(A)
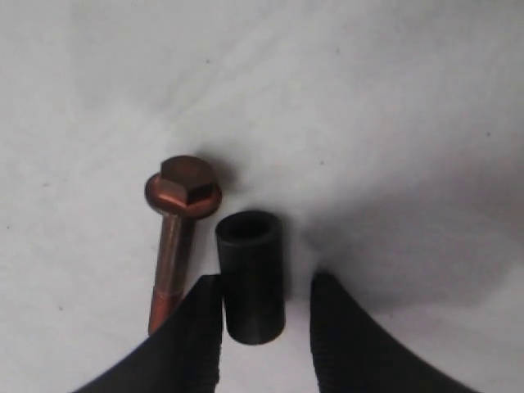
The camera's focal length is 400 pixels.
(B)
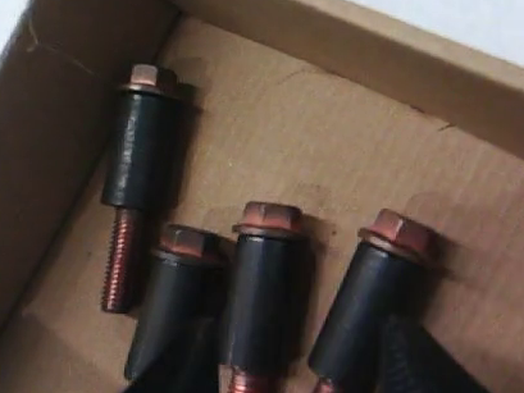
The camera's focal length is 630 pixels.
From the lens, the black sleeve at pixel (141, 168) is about 19.0 cm away.
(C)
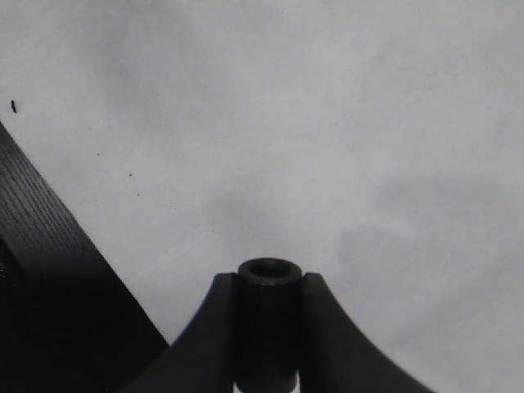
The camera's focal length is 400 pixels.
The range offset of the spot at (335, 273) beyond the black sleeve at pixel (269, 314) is 17.8 cm.
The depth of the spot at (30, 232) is 26.5 cm.
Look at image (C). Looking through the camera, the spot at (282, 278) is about 10.8 cm away.
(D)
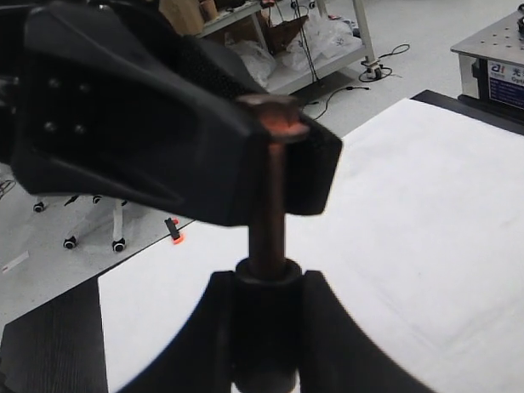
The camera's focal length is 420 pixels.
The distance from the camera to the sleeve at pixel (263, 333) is 10.0 cm.
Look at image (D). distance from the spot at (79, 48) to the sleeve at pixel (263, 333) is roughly 7.7 cm
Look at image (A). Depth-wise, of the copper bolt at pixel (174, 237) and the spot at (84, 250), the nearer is the copper bolt at pixel (174, 237).
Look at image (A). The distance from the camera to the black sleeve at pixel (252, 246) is 10.1 cm.
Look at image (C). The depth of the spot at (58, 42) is 26.7 cm.
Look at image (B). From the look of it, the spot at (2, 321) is 20.8 cm from the camera.
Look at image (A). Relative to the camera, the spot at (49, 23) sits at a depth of 10.8 cm.
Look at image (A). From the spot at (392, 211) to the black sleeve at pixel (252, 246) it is 3.6 cm.
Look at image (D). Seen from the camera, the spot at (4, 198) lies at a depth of 282.5 cm.
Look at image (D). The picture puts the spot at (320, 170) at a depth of 10.6 cm.
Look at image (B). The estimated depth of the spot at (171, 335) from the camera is 17.4 cm.
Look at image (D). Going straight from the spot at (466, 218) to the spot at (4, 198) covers 304.9 cm.
